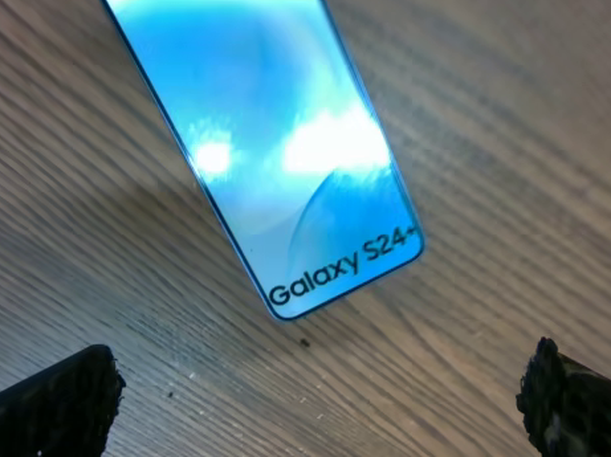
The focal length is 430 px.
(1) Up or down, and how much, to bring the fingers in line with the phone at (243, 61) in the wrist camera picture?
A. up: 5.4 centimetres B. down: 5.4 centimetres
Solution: A
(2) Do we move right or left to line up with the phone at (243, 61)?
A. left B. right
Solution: A
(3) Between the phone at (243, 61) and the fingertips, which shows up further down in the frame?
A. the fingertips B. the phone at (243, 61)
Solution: A
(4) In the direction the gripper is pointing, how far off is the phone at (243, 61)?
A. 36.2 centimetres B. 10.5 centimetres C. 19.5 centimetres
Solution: B
